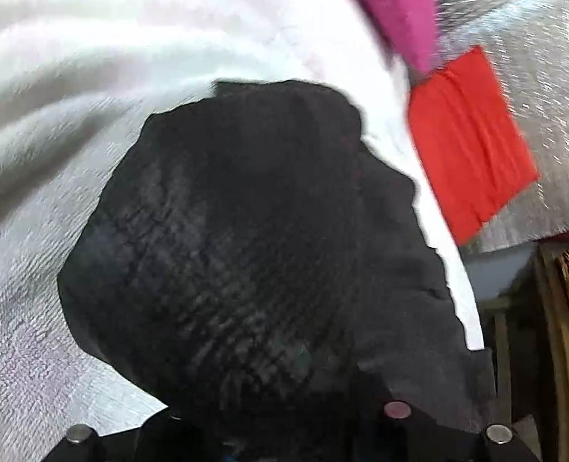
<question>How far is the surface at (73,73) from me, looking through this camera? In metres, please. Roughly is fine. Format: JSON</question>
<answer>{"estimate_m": 0.13}</answer>
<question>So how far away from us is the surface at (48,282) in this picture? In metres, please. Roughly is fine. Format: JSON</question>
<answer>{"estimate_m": 0.10}</answer>
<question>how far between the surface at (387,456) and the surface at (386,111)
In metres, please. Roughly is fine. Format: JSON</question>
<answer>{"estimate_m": 0.45}</answer>
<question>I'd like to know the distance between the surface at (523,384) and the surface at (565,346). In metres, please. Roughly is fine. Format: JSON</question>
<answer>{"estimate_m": 0.31}</answer>
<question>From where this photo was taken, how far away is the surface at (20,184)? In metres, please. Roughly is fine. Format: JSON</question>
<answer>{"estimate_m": 0.10}</answer>
